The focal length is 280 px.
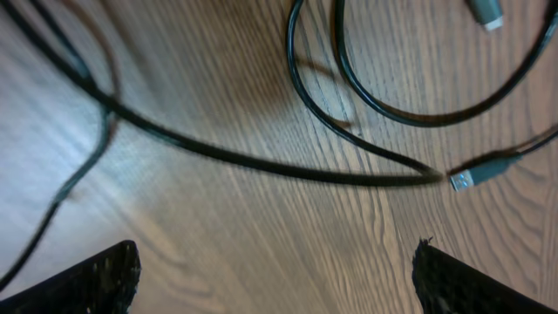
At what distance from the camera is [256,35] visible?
154mm

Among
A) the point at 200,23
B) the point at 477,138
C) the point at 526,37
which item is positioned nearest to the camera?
the point at 200,23

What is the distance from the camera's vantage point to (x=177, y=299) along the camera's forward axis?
0.237 metres

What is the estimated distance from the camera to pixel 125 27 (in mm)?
146

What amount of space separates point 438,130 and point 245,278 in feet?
0.612

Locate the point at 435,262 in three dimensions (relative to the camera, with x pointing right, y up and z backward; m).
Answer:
(0.046, -0.031, -0.083)

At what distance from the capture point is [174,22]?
0.147m

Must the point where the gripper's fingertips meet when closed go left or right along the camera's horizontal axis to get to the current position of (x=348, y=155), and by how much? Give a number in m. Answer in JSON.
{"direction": "right", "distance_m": 0.047}

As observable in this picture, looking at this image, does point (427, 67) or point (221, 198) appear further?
point (221, 198)

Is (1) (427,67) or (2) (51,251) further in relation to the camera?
(2) (51,251)

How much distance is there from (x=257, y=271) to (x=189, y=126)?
0.435 ft

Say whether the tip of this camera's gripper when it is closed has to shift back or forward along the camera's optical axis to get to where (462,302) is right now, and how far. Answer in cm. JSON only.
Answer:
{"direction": "back", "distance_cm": 2.4}

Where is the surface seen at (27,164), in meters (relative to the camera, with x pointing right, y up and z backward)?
(-0.155, -0.004, -0.173)

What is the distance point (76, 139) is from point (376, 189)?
0.657ft

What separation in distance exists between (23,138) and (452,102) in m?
0.266

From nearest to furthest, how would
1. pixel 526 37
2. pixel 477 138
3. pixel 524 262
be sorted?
pixel 526 37
pixel 477 138
pixel 524 262

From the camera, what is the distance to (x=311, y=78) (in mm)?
167

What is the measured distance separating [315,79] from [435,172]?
4.55 inches

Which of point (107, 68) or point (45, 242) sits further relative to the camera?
point (45, 242)

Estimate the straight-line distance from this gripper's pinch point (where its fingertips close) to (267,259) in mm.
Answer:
141

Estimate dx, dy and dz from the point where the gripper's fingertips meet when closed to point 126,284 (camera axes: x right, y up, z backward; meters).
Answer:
(-0.047, -0.006, 0.007)

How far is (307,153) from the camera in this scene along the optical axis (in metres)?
0.189

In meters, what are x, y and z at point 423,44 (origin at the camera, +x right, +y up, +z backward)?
(0.084, 0.066, -0.165)

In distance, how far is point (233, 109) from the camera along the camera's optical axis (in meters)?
0.171

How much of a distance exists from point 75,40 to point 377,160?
193 millimetres

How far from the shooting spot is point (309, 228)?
0.715 feet

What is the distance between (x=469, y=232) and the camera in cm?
23.8
